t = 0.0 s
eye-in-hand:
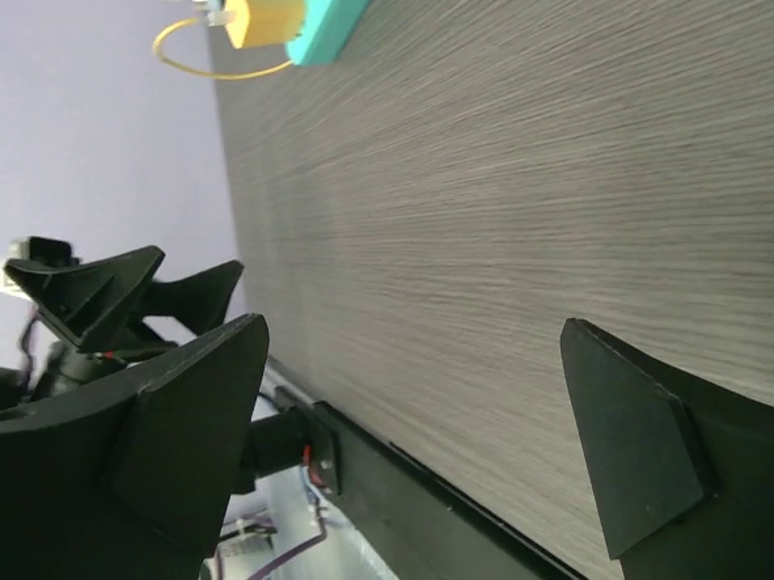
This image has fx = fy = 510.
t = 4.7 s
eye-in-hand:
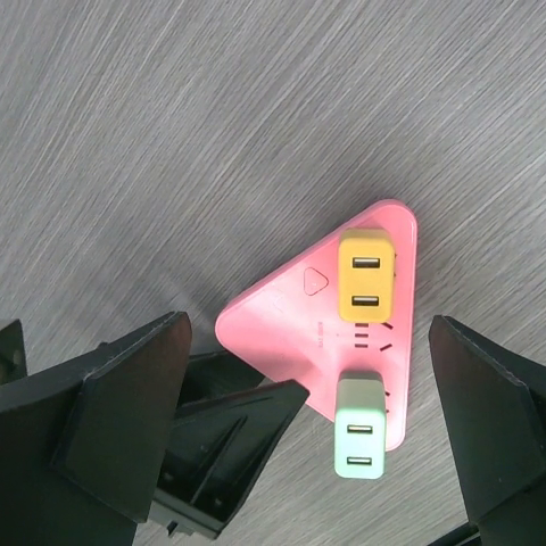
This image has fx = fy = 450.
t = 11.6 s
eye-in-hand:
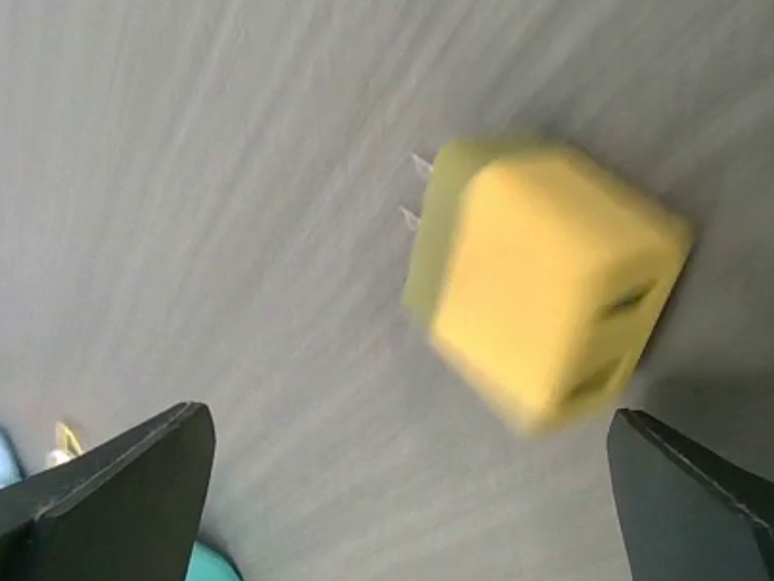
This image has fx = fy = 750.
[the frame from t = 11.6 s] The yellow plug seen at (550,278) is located two inches from the end effector's fingertips.
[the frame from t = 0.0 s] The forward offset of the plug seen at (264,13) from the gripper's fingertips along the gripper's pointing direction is ten inches.
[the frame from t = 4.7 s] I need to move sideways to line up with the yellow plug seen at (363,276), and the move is one inch to the right.
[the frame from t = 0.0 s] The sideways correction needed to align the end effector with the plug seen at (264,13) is four inches to the left.
